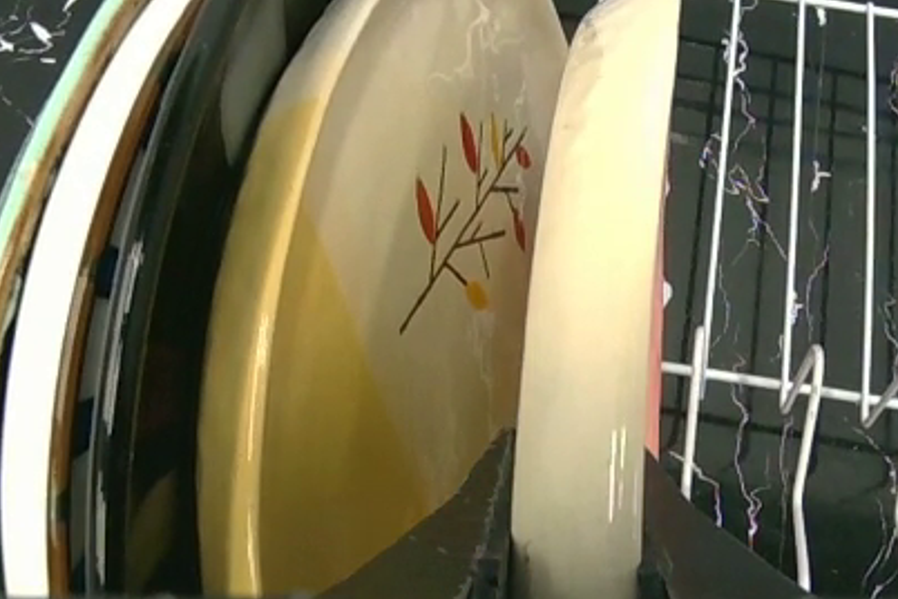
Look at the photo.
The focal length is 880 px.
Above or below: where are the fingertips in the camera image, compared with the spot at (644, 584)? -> Above
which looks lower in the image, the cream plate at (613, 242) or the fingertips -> The fingertips
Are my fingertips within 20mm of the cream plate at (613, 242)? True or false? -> False
